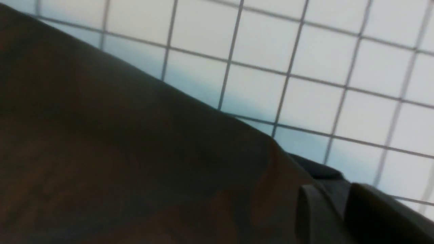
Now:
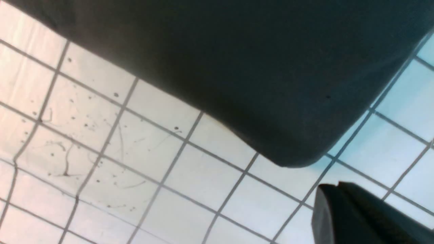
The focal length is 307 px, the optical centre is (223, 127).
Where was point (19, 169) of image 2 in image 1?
out of view
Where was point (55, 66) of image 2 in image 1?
out of view
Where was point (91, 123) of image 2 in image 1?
out of view
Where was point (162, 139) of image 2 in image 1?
out of view
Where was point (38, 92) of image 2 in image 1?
out of view
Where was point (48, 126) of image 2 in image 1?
out of view
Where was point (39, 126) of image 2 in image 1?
out of view
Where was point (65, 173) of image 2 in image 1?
out of view
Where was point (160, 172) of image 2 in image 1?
out of view
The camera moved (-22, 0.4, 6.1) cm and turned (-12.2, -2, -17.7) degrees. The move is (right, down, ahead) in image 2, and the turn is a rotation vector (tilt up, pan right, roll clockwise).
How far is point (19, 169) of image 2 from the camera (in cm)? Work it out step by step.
Match in image 1: out of view, so can't triangulate
Depth by eye: about 22.4 cm
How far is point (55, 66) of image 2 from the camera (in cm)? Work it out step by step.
Match in image 1: out of view, so can't triangulate
Depth by eye: about 19.9 cm
